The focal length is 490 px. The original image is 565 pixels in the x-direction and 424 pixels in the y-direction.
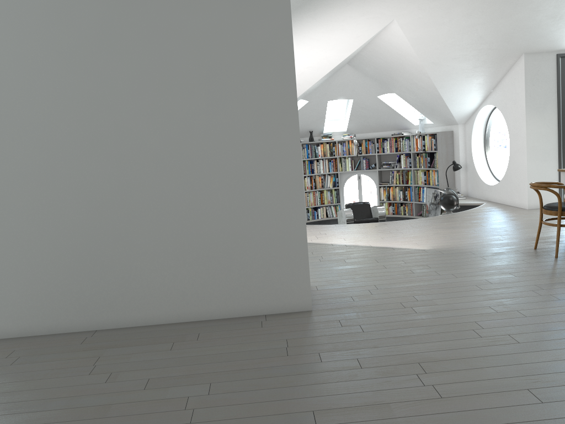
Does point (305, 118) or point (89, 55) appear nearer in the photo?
point (89, 55)

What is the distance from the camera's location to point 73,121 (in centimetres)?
358

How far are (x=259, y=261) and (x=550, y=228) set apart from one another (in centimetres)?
438

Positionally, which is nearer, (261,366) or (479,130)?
(261,366)

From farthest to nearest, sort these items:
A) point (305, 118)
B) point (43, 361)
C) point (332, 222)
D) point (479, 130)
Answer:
point (332, 222) > point (305, 118) > point (479, 130) > point (43, 361)

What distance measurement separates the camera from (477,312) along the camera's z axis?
3505 millimetres

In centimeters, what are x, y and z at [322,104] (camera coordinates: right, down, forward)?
(89, -208, 1093)

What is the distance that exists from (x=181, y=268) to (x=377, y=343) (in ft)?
5.10

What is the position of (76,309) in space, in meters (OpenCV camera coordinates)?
(-1.56, 0.85, 3.71)

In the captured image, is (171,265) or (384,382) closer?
(384,382)

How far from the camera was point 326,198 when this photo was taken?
1197 cm

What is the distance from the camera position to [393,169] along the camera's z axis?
11524mm

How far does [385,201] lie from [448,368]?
9214 mm

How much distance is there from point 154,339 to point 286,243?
1.18 m

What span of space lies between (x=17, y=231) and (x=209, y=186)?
1.46 meters

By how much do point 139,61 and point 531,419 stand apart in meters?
3.24

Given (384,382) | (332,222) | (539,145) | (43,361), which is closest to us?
(384,382)

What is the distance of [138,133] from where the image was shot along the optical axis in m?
3.61

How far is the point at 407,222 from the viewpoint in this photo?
24.6ft

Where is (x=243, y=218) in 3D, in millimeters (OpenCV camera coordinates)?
(-300, 160, 3717)

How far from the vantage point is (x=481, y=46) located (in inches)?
289

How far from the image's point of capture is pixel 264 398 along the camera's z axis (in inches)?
99.5

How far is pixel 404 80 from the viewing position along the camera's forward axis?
8.94m
